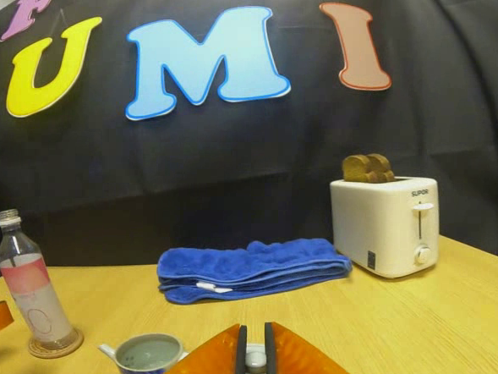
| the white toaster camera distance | 14.7 inches |
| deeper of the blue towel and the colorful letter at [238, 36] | the colorful letter |
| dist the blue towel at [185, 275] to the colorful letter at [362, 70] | 27.5 inches |
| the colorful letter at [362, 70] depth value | 23.3 inches |
